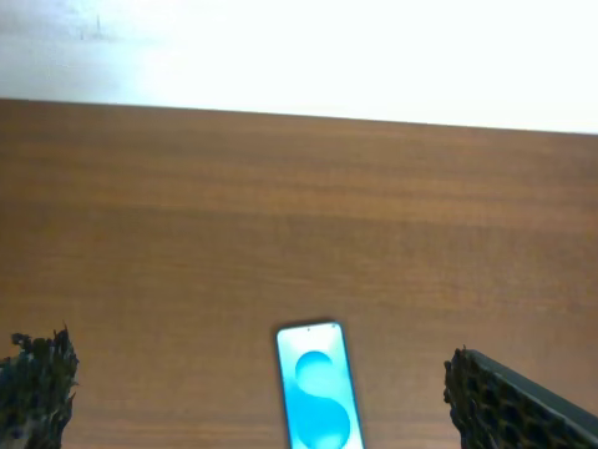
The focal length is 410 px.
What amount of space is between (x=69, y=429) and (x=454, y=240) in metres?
0.483

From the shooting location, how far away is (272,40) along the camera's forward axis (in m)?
0.434

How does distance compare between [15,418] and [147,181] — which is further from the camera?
[147,181]

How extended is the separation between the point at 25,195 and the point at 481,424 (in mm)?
548

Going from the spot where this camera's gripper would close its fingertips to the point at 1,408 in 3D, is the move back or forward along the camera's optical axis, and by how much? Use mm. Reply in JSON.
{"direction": "back", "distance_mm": 27}

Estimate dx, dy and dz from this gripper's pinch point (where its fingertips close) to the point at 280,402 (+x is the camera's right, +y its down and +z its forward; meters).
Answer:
(-0.012, 0.155, 0.334)

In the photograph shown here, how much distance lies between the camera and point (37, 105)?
1.704ft

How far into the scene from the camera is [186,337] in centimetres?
44.1

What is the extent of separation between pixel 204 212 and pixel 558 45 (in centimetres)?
42.5

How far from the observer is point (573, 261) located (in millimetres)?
518

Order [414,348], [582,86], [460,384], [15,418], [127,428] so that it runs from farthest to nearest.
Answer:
[582,86], [414,348], [127,428], [460,384], [15,418]

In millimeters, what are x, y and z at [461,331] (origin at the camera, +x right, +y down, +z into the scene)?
(184, 122, 475)

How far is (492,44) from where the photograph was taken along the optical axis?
0.436m

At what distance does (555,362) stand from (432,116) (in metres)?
0.329

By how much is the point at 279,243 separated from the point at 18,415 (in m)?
0.416

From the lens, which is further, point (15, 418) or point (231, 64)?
point (231, 64)

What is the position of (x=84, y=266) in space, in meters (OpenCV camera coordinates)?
(-0.252, 0.049, 0.455)

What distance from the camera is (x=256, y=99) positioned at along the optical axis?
527 millimetres

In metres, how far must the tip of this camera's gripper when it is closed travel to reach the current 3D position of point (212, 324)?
0.373

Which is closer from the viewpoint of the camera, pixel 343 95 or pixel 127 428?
pixel 127 428

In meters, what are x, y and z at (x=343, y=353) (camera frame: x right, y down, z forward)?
(0.047, 0.140, 0.445)

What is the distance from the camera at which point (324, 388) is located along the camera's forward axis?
43.1 centimetres

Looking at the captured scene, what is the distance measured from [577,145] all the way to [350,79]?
335 mm

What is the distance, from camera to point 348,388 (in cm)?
43.4

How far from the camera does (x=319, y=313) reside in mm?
465

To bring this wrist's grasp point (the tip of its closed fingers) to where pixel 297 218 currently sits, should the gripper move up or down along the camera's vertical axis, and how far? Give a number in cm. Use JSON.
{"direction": "up", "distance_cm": 4.1}

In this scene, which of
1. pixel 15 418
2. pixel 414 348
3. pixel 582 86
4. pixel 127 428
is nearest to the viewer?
pixel 15 418
